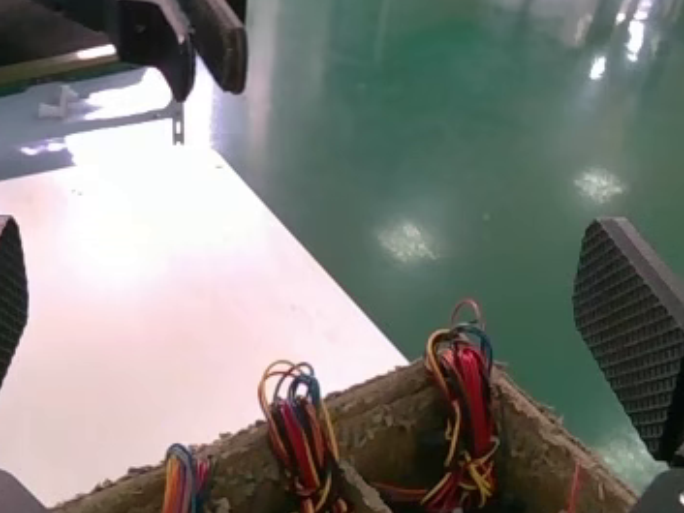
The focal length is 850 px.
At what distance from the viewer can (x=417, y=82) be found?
2754mm

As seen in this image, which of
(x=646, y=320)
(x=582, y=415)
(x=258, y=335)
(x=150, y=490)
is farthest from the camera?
(x=582, y=415)

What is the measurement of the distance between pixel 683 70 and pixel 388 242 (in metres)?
1.556

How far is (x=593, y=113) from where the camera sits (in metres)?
2.697

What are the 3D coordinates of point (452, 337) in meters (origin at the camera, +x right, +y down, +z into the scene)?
(0.057, 0.043, 0.467)

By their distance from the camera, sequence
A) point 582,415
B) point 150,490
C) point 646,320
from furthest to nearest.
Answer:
point 582,415
point 150,490
point 646,320

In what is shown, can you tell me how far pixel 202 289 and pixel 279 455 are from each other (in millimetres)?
410

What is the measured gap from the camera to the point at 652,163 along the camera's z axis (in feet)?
8.244

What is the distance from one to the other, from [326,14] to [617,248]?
10.382 ft

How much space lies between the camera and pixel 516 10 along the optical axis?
131.02 inches

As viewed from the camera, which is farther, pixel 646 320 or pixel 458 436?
pixel 458 436

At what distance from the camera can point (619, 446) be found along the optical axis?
5.371 feet

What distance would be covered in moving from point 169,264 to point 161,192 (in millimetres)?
128

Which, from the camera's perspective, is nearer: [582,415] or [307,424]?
[307,424]

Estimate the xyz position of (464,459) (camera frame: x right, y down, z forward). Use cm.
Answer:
(6.1, 10.4, 45.4)

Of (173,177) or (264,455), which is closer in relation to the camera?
(264,455)

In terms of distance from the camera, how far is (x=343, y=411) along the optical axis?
0.449 m

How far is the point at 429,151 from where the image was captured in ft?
7.930

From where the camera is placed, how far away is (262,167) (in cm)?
228.8

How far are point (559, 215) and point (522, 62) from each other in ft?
3.024

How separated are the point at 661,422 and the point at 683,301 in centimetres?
1.7

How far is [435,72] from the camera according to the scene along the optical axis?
2.834 meters

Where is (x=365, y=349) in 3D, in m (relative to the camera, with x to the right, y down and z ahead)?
(0.018, 0.081, 0.763)
